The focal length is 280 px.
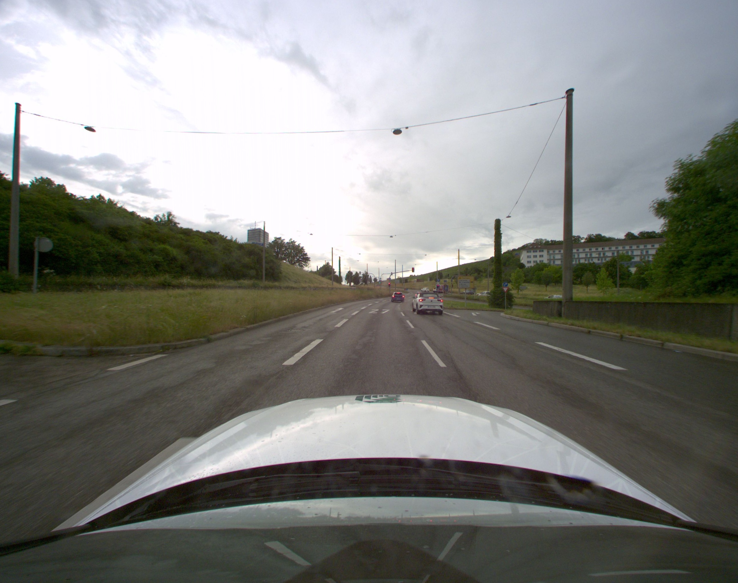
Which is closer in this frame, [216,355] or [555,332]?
[216,355]

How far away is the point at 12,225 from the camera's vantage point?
58.0 feet

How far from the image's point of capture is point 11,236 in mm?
17250

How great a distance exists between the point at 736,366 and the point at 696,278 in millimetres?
5873

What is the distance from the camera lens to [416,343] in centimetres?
808

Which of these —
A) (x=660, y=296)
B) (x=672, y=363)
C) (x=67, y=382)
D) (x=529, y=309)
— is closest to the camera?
(x=67, y=382)

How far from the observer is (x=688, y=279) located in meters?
9.93

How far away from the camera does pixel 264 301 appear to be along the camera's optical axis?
13972 mm

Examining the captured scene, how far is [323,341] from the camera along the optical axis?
8.34 metres

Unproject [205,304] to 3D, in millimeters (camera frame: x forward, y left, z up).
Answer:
(11044, 6724, -575)

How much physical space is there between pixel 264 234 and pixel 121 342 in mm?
42795

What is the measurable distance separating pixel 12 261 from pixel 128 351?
69.1ft

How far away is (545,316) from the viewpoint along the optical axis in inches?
608

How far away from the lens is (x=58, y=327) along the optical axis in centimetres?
671

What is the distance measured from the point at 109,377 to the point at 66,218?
29593 millimetres

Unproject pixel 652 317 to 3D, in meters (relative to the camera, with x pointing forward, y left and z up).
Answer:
(9.63, -9.70, -0.96)

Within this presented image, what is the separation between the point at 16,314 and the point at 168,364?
5.29m

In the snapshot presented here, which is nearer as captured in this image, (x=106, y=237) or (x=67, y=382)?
(x=67, y=382)

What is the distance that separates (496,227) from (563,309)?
82.6 ft

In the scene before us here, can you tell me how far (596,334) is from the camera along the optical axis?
10.2 metres

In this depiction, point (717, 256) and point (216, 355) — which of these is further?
point (717, 256)

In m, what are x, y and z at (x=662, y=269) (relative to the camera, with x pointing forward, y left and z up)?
(10.99, -11.46, 0.80)

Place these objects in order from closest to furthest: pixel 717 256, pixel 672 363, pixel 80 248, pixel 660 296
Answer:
pixel 672 363
pixel 717 256
pixel 660 296
pixel 80 248
